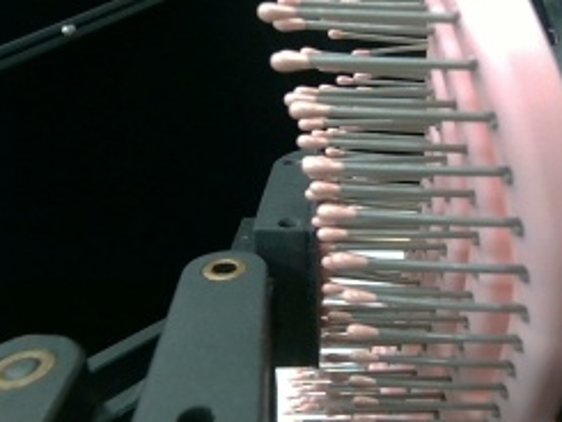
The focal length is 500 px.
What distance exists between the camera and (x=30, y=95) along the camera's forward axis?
1.061m

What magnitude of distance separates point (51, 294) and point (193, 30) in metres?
0.670

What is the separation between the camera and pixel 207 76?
123.6 cm

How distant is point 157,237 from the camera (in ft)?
4.029

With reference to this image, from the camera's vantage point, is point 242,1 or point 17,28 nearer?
point 17,28

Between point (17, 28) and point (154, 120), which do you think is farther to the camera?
point (154, 120)

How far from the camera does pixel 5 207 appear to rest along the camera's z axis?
3.549 feet

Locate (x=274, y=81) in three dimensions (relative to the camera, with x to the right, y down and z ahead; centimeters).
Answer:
(-1.4, -34.3, 132.6)

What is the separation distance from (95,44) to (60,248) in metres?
0.439

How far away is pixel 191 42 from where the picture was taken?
120.6 centimetres

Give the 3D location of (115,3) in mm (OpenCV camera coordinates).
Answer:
(-345, -442, 1106)

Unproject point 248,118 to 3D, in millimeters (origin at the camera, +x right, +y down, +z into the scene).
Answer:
(-77, -240, 1306)

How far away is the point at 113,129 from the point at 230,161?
0.934ft

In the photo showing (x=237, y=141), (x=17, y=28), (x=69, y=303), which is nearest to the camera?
(x=17, y=28)

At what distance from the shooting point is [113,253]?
1186mm

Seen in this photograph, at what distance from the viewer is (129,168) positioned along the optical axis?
3.857 ft

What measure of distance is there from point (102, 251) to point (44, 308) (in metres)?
0.162

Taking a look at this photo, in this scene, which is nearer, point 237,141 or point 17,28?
point 17,28

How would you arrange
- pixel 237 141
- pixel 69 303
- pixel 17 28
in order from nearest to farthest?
pixel 17 28 → pixel 69 303 → pixel 237 141

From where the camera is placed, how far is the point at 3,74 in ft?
3.374

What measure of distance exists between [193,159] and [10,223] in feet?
1.308

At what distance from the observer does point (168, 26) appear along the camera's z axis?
3.848ft

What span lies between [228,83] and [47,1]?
0.408 meters
